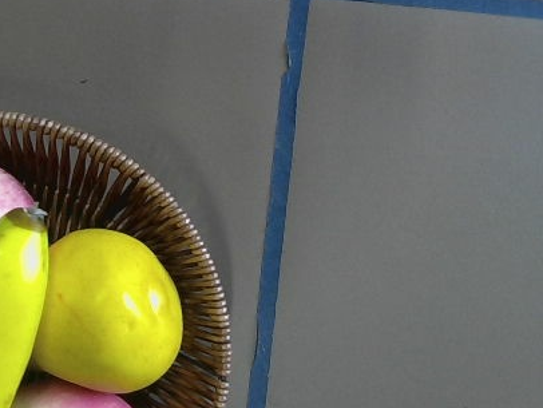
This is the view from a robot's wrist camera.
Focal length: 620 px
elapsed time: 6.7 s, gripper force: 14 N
- I'd like to know the distance between pixel 327,39 and the round yellow fruit at 103,308. [cm]
- 18.1 centimeters.
- Checking: how far is pixel 432,195 from my camera right now? [cm]
- 34.3 centimeters.
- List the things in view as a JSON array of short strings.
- ["wicker basket", "round yellow fruit", "long yellow fruit", "pinkish fruits", "blue tape", "grey surface"]
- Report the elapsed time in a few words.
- 6.7 s
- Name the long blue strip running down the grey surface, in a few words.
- A strip of blue tape
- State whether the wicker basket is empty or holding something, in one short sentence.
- The wicker basket is holding fruit.
